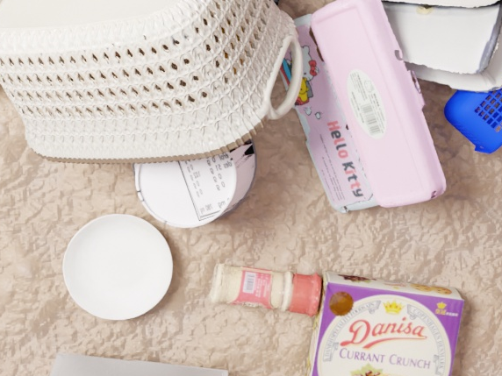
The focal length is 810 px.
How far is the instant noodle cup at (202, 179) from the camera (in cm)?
74.9
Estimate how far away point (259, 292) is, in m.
0.78
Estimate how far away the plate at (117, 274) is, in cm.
79.3
